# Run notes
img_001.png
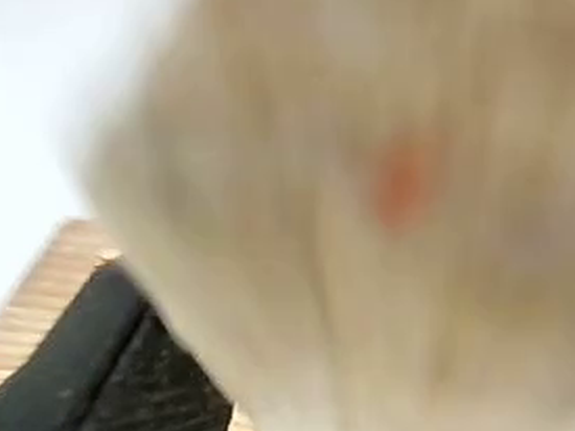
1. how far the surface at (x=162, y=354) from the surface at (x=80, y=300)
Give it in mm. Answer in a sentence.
The Euclidean distance from the surface at (x=162, y=354) to the surface at (x=80, y=300) measures 11mm.
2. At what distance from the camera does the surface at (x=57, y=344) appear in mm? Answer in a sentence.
Along the camera's viewing axis, the surface at (x=57, y=344) is 69mm out.
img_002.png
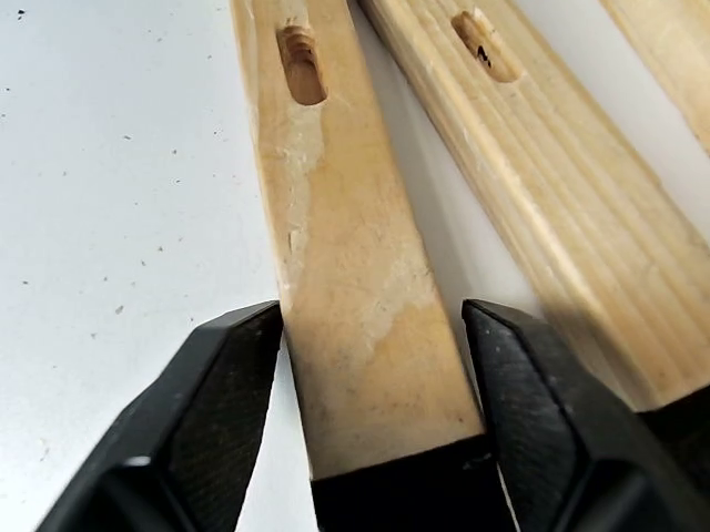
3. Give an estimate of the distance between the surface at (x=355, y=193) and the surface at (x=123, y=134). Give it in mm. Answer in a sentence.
The direct distance between the surface at (x=355, y=193) and the surface at (x=123, y=134) works out to 86mm.
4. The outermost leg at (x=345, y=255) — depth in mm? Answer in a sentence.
Along the camera's viewing axis, the outermost leg at (x=345, y=255) is 87mm out.
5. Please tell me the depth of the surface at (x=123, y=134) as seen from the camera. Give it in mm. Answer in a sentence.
Along the camera's viewing axis, the surface at (x=123, y=134) is 114mm out.
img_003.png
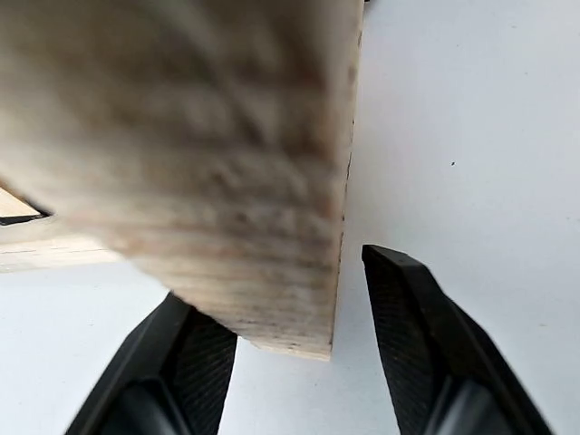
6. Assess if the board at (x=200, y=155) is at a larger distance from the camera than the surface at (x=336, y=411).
No
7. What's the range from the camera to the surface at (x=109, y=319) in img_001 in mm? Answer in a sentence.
Measured from the camera, the surface at (x=109, y=319) in img_001 is 70mm away.
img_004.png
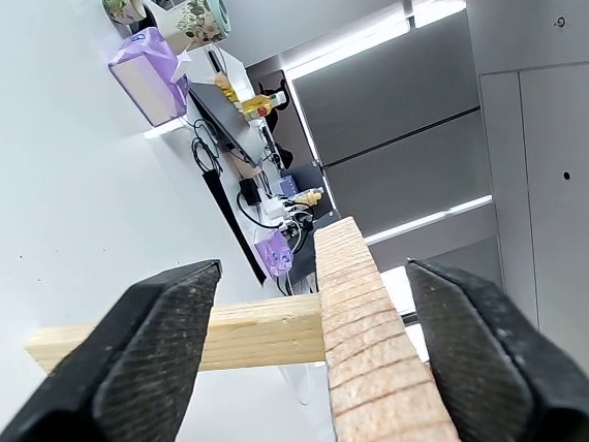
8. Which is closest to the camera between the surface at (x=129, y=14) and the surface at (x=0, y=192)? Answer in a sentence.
In the depth comparison of the surface at (x=129, y=14) and the surface at (x=0, y=192), the closer one is the surface at (x=0, y=192).
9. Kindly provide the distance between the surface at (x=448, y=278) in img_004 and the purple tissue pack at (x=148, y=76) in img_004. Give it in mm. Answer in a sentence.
The vector from the surface at (x=448, y=278) in img_004 to the purple tissue pack at (x=148, y=76) in img_004 has a length of 515mm.
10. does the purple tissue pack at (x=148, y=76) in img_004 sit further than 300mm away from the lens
Yes
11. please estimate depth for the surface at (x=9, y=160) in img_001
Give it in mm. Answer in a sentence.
By my estimate, the surface at (x=9, y=160) in img_001 is 411mm from the camera.
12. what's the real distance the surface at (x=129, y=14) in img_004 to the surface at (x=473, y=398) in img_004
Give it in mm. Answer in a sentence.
The straight-line distance between the surface at (x=129, y=14) in img_004 and the surface at (x=473, y=398) in img_004 is 646mm.
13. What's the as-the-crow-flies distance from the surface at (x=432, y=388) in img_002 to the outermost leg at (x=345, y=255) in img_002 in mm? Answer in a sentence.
Measured in 3D, the distance from the surface at (x=432, y=388) in img_002 to the outermost leg at (x=345, y=255) in img_002 is 39mm.
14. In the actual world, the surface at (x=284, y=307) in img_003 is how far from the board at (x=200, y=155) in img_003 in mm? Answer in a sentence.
The real-world distance between the surface at (x=284, y=307) in img_003 and the board at (x=200, y=155) in img_003 is approximately 41mm.
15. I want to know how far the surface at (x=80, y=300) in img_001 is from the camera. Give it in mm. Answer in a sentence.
The surface at (x=80, y=300) in img_001 sits 74mm from the camera.
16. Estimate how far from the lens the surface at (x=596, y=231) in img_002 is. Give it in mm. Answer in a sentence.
Measured from the camera, the surface at (x=596, y=231) in img_002 is 91mm away.
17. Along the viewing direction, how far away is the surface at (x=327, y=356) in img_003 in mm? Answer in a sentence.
Looking through the camera, the surface at (x=327, y=356) in img_003 is about 96mm away.
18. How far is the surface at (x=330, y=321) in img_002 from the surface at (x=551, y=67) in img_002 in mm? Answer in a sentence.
The segment joining the surface at (x=330, y=321) in img_002 and the surface at (x=551, y=67) in img_002 has a length of 107mm.
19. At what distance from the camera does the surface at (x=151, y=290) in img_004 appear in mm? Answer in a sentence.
Measured from the camera, the surface at (x=151, y=290) in img_004 is 71mm away.
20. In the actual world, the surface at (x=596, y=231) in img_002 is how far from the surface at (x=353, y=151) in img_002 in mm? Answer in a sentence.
Going straight from the surface at (x=596, y=231) in img_002 to the surface at (x=353, y=151) in img_002 covers 69mm.
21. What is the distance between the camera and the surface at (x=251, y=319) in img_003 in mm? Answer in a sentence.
From the lens, the surface at (x=251, y=319) in img_003 is about 71mm away.
